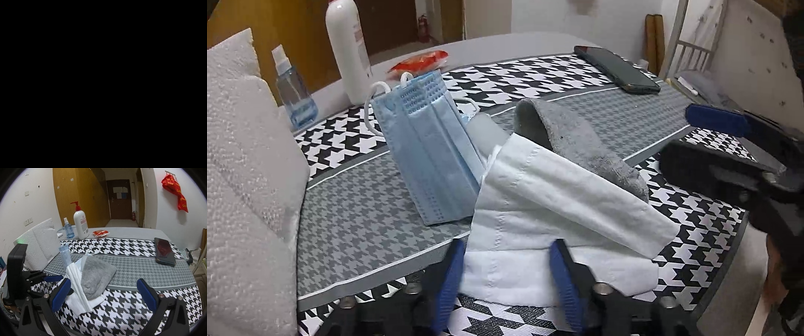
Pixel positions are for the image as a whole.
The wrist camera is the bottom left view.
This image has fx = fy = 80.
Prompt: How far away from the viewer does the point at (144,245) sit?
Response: roughly 28.5 cm

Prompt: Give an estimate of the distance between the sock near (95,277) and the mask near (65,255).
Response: roughly 9.8 cm

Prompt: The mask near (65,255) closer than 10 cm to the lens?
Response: no

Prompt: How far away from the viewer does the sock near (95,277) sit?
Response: roughly 16.3 cm

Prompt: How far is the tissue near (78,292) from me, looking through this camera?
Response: roughly 14.9 cm

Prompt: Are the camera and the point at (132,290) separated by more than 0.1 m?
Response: yes

